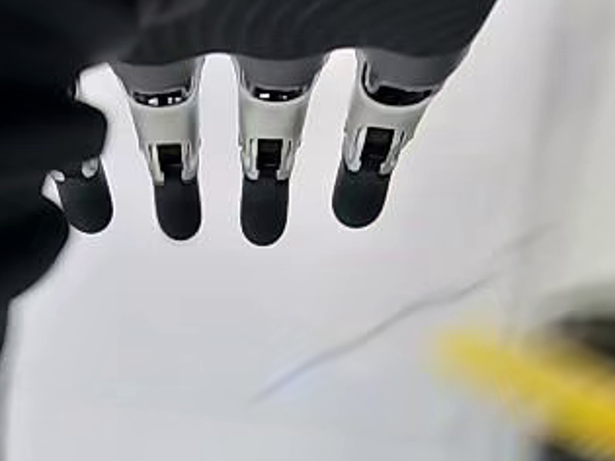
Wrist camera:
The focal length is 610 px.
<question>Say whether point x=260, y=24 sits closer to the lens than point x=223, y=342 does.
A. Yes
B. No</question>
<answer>A</answer>
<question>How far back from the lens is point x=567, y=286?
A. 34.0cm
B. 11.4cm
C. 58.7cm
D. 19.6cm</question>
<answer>C</answer>
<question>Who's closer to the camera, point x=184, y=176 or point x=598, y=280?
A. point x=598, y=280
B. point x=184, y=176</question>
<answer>B</answer>
